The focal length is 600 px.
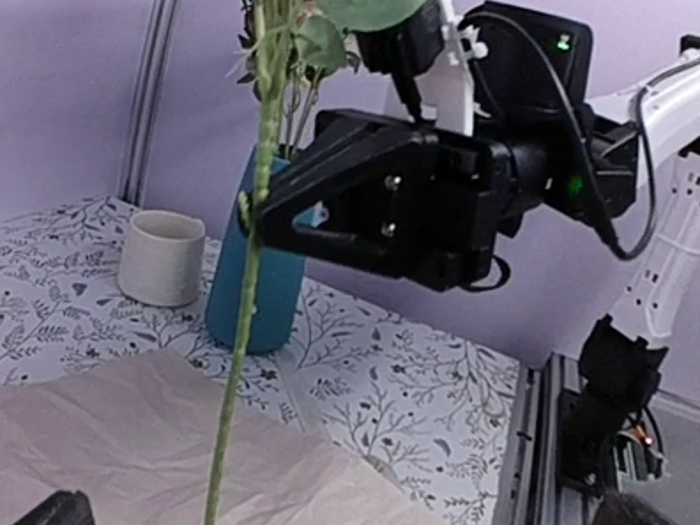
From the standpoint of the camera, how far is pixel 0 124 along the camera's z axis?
26.45 inches

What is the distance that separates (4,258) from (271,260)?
0.349 meters

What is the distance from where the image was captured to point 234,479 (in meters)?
0.448

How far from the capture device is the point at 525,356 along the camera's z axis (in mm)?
850

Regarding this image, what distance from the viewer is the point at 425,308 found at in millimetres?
875

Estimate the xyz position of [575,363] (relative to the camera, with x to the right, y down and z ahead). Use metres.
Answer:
(0.327, 0.149, 0.827)

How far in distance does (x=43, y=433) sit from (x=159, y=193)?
0.616 meters

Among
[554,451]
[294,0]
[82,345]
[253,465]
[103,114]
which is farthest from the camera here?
[103,114]

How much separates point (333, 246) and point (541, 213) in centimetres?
60.4

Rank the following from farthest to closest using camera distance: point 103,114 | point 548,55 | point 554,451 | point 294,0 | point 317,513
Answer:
1. point 103,114
2. point 554,451
3. point 317,513
4. point 548,55
5. point 294,0

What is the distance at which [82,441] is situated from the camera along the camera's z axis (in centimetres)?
43.7

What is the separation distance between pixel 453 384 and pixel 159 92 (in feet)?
2.131

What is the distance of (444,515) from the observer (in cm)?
48.4

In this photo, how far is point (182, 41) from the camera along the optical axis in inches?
35.24

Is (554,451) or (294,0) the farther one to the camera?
(554,451)

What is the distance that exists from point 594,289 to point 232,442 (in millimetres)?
548

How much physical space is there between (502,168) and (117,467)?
36.1 centimetres

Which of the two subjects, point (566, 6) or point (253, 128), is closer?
point (566, 6)

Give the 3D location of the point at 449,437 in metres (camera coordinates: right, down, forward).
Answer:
(0.102, 0.179, 0.592)

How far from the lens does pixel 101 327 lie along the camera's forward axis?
1.962ft

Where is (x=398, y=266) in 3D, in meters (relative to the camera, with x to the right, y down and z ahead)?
(0.021, 0.002, 0.265)

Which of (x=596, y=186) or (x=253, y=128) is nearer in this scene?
(x=596, y=186)

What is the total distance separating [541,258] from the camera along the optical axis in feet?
2.635
